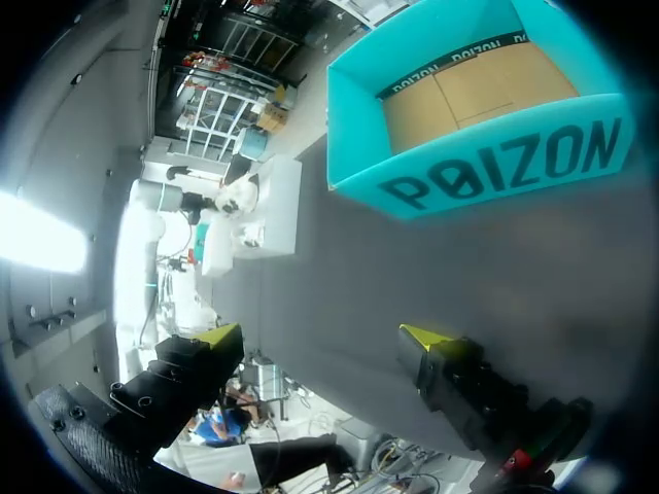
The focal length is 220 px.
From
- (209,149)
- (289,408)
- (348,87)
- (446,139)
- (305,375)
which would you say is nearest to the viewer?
(446,139)

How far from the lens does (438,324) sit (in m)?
0.268

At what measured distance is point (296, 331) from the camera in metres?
0.563

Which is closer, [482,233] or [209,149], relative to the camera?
[482,233]

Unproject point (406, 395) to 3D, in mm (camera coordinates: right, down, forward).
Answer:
(138, 241, 280)

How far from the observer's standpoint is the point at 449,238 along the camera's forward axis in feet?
0.893

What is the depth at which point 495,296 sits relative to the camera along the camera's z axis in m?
0.206

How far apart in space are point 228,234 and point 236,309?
0.452 meters

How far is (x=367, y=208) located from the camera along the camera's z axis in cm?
41.0

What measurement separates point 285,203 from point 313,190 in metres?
0.088

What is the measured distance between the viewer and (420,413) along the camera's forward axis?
0.818ft

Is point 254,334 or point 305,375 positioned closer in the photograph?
point 305,375

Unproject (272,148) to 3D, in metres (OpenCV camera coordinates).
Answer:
(-0.800, -1.604, 3.139)

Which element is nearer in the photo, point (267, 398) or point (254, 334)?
point (254, 334)

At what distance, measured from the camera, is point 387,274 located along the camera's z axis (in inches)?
13.97

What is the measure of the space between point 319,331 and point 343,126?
42.5 cm

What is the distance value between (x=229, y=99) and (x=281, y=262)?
13.379 feet

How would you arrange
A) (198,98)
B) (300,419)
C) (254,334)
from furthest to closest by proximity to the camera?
1. (198,98)
2. (300,419)
3. (254,334)

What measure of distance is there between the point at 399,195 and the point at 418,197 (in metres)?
0.026

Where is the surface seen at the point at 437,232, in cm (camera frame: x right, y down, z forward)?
(16.9, -2.6, 28.9)

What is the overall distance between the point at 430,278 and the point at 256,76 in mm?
3754

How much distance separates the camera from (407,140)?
1.081 ft

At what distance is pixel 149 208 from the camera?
545mm
